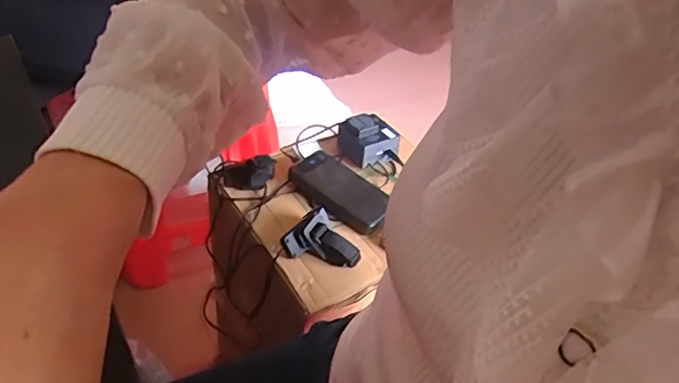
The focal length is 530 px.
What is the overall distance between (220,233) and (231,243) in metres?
0.022

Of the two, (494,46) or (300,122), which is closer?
(494,46)

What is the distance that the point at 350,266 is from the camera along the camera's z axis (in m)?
0.660

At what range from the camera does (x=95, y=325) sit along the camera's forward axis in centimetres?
20.4

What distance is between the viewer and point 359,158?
32.07 inches

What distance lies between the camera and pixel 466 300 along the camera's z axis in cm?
22.8

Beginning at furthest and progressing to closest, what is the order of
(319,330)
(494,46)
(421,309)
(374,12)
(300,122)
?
(300,122)
(319,330)
(374,12)
(421,309)
(494,46)

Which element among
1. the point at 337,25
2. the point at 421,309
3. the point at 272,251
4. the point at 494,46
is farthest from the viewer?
the point at 272,251

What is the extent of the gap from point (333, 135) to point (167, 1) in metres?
0.606

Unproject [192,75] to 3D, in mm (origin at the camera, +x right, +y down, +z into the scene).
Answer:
(-74, -59, 265)

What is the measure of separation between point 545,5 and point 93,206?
0.189m

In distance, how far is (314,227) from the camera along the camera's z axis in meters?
0.667

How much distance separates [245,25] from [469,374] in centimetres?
21.9

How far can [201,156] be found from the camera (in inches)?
11.07

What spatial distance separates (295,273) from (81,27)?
496 mm

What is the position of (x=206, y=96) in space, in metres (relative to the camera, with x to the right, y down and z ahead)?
(-0.068, -0.049, 0.269)

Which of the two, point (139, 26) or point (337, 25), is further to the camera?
point (337, 25)

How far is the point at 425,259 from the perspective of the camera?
24.9cm

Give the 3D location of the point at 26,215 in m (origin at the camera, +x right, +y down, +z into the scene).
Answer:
(-0.121, 0.009, 0.203)

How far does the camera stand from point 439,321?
9.41 inches

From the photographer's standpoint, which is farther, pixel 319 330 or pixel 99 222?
pixel 319 330

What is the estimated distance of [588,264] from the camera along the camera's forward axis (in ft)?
0.582

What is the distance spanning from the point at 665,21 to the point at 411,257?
145mm
